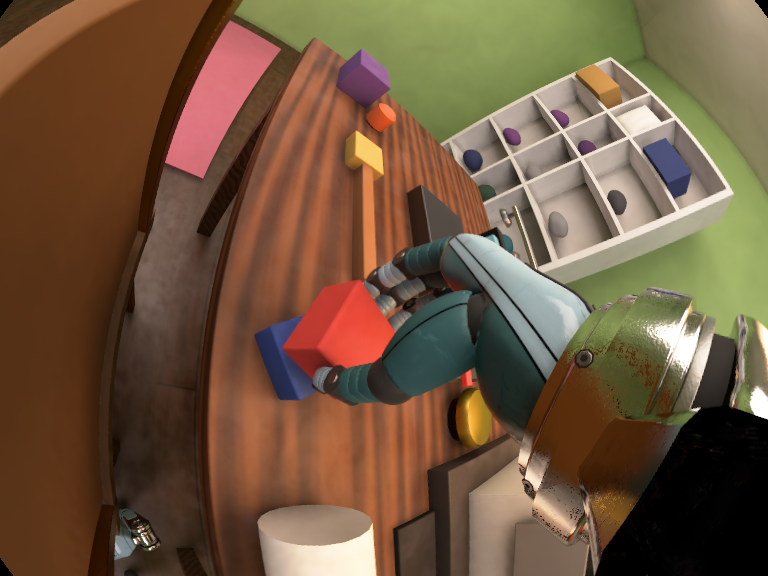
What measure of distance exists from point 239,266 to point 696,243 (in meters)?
2.324

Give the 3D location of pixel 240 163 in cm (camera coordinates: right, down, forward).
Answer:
(-36.0, -31.2, 60.0)

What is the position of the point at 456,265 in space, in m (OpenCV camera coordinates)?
(0.026, -0.008, 0.100)

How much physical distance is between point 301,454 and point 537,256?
5.658 ft

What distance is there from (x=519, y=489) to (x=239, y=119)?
5.268ft

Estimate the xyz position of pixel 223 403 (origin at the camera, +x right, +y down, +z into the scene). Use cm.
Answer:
(-10.1, 7.3, 14.8)

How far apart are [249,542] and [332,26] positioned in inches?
102.67

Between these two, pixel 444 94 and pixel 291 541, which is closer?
pixel 291 541

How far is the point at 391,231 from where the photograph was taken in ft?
1.158

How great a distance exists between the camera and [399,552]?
0.602 feet

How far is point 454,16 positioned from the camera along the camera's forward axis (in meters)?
1.424

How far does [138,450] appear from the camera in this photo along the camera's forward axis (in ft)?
1.567

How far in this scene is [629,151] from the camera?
3.580ft

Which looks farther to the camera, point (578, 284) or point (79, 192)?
point (578, 284)

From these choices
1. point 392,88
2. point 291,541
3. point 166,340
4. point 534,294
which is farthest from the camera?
point 392,88

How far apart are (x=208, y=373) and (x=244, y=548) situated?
12.3 cm

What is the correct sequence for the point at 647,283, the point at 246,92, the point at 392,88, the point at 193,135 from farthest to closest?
the point at 392,88
the point at 647,283
the point at 246,92
the point at 193,135

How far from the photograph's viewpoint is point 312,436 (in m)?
0.186

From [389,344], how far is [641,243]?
1625mm

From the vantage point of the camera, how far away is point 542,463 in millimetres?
41

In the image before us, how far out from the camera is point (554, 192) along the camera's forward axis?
1.506 meters

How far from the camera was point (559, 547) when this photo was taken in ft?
0.497

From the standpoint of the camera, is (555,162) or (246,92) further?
(555,162)
